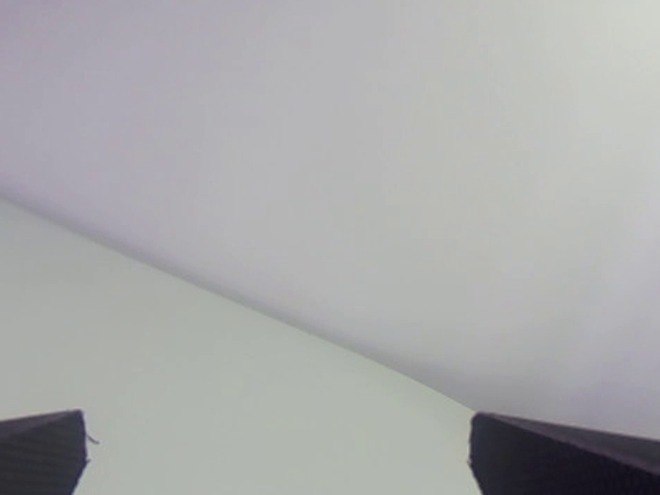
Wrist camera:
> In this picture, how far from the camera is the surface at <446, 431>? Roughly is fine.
~673 mm
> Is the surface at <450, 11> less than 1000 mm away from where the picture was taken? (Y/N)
Y
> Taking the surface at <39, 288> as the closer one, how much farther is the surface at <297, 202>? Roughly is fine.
~221 mm
